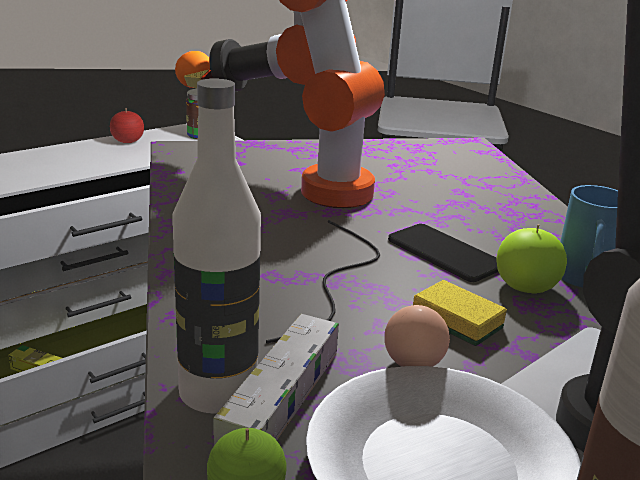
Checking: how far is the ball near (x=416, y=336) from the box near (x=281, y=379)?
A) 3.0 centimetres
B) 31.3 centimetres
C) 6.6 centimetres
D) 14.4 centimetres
D
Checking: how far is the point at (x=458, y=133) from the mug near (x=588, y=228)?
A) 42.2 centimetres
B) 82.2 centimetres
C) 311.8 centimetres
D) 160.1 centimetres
D
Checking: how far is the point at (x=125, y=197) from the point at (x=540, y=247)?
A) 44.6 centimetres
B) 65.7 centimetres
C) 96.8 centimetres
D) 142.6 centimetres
C
